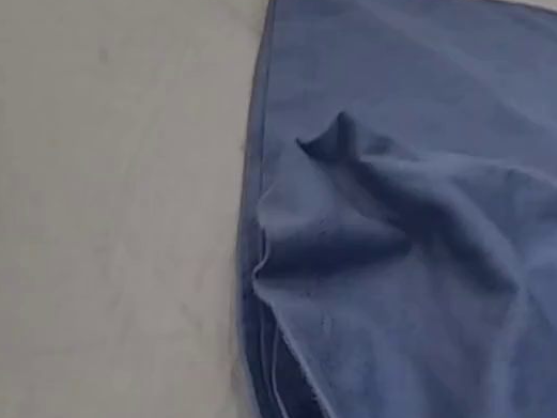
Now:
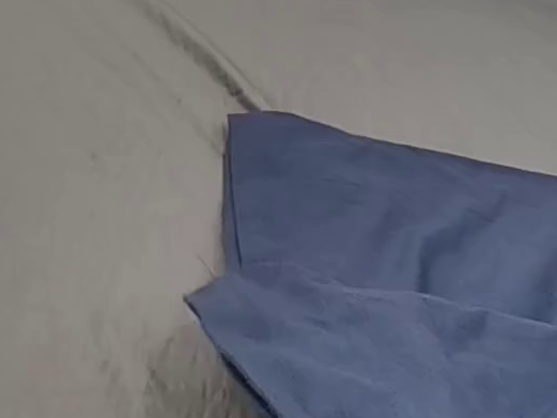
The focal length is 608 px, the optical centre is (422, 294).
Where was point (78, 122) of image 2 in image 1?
[84, 25]
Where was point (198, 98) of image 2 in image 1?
out of view
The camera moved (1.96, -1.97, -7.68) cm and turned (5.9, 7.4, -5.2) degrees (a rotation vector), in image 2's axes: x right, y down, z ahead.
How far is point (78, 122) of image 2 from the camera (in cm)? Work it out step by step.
Match in image 1: (84, 25)
Lens distortion: too large to triangulate
Depth ~ 31.8 cm
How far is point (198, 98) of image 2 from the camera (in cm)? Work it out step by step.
Match in image 1: out of view, so can't triangulate
Depth ~ 37.6 cm
